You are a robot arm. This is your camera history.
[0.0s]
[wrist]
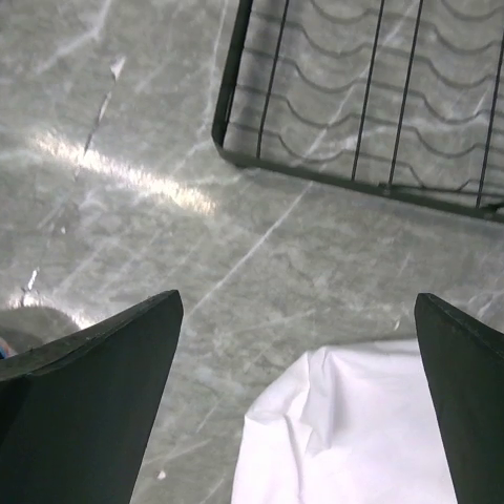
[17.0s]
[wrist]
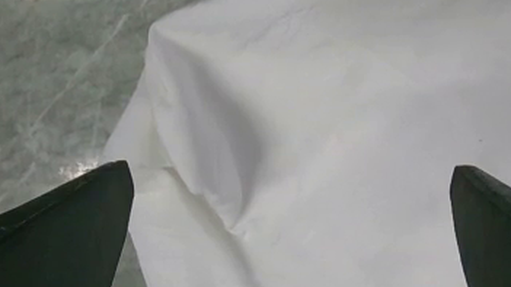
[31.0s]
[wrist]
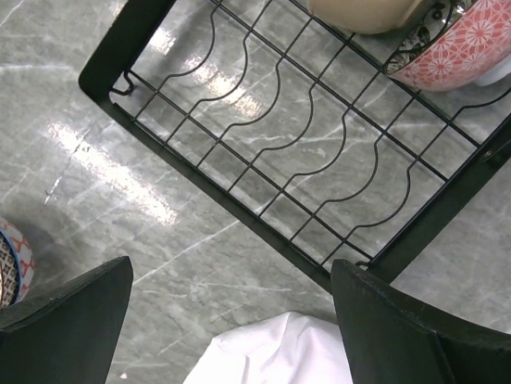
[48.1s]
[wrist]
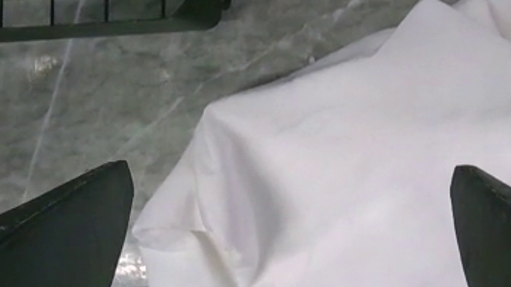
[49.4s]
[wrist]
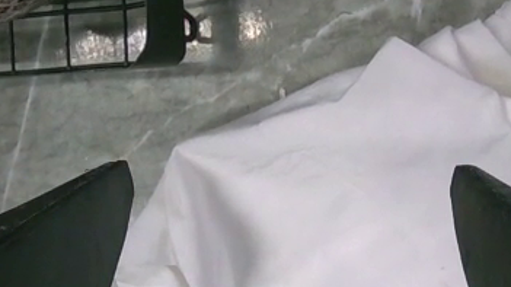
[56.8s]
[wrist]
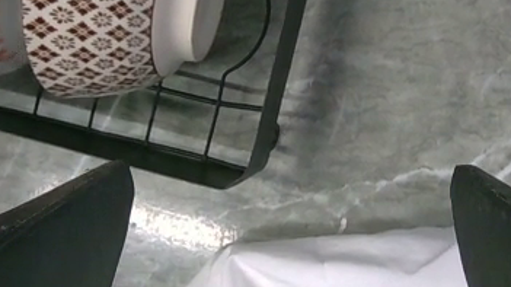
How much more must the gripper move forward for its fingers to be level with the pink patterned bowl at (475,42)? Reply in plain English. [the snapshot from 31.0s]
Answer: I'd say 13.2cm.
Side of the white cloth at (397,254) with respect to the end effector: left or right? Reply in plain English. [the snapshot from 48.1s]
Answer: Right, no doubt.
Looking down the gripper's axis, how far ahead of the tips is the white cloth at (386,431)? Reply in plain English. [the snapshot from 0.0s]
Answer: Around 3.8cm forward.
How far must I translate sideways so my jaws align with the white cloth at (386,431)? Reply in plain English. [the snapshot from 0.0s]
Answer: Should be 7.8cm right.
